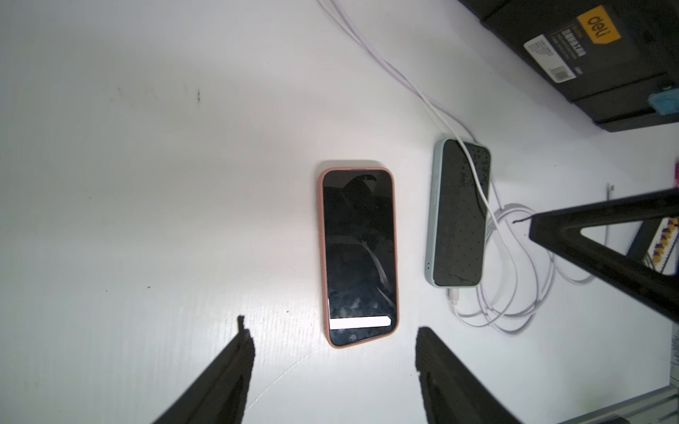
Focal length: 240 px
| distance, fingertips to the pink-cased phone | 4.8 inches |
